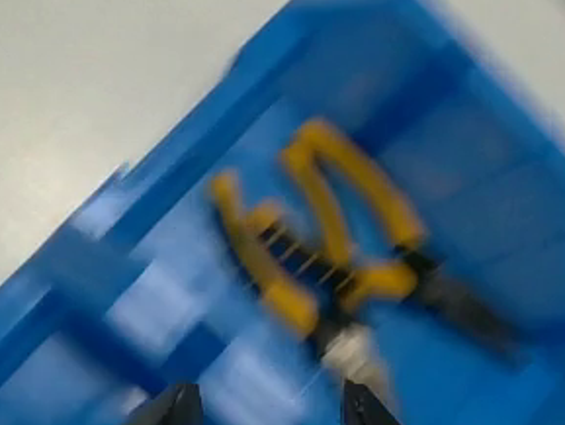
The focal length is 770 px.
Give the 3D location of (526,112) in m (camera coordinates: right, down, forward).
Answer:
(0.092, -0.037, 0.292)

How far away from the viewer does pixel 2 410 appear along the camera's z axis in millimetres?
319

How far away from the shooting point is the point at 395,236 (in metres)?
0.373

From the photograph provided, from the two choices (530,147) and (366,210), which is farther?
(366,210)

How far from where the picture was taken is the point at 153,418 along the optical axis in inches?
4.66

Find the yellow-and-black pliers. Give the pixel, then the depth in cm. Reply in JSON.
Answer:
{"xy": [331, 239], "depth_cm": 35.9}

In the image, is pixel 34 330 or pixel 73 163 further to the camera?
pixel 73 163

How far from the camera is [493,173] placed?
323 millimetres

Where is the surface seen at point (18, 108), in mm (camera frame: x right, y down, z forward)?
(-118, -45, 353)

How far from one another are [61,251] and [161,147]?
6.3 centimetres

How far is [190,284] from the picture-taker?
13.81 inches

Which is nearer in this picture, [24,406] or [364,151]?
[24,406]

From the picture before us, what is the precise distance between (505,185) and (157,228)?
15.4cm

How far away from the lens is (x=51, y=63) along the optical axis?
361mm

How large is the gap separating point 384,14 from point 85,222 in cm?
13.8

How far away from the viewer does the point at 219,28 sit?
0.387 metres

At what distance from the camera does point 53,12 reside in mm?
367

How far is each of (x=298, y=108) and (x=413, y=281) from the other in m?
0.101
